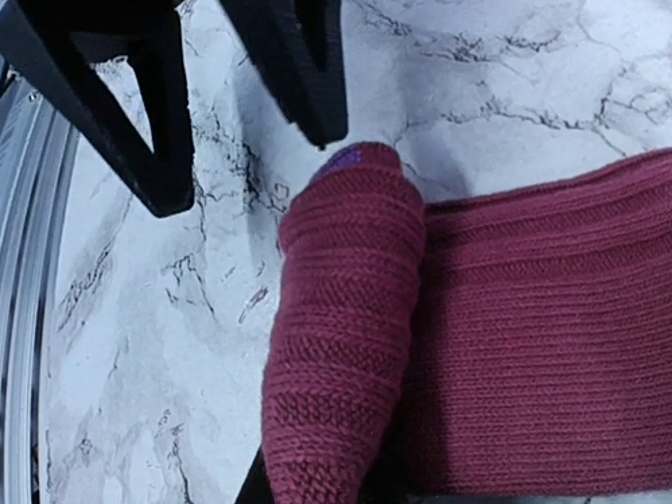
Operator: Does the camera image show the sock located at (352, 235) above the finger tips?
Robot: yes
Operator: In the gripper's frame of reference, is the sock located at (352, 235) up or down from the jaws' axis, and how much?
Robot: 0.045 m up
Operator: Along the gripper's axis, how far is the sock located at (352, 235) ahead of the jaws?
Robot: roughly 0.012 m
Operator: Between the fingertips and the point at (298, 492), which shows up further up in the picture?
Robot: the fingertips
